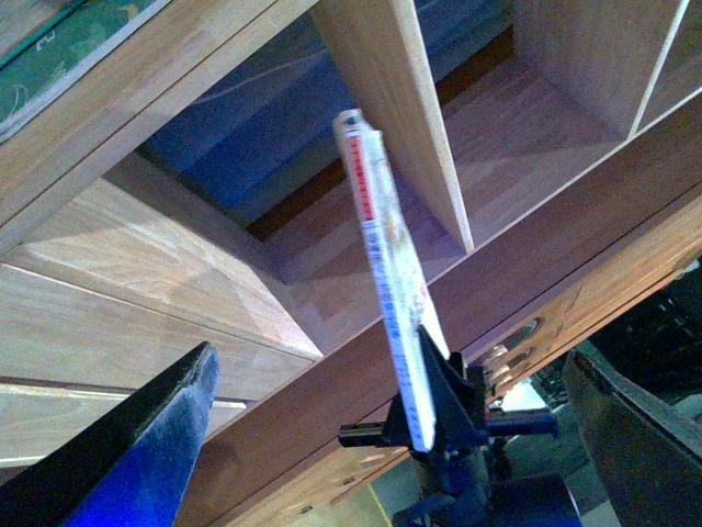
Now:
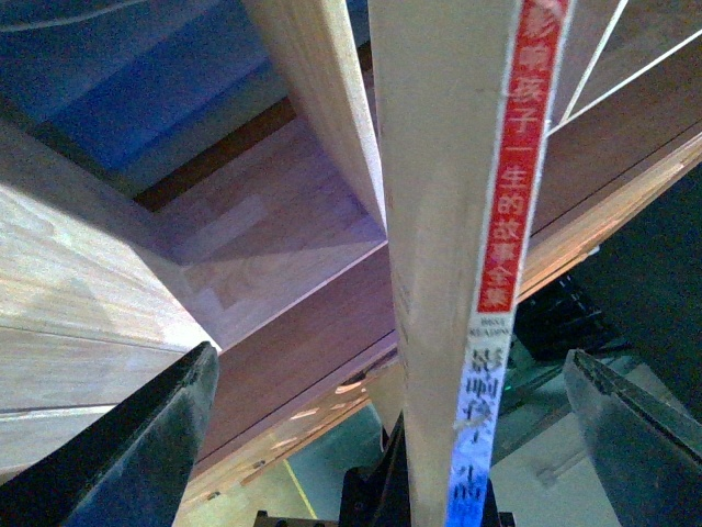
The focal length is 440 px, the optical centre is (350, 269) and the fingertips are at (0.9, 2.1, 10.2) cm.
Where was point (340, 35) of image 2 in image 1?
[422, 76]
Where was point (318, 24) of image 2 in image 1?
[405, 72]
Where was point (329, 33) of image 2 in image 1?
[413, 76]
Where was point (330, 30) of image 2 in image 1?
[414, 73]
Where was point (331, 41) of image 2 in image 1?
[415, 82]
